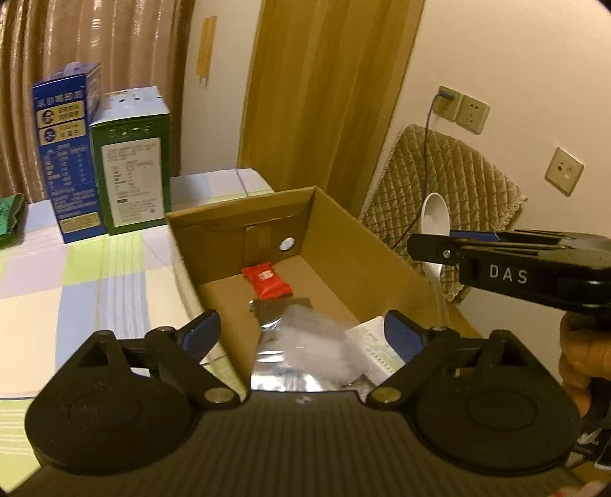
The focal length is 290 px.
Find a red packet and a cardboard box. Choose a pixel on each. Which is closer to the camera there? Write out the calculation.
Red packet: at (268, 285), depth ≈ 38.4 cm
Cardboard box: at (130, 126), depth ≈ 32.9 cm
Compare the depths: 32.9 < 38.4
Closer to the camera: cardboard box
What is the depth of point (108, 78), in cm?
87.8
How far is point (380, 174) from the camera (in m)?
0.937
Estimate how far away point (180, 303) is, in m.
0.356
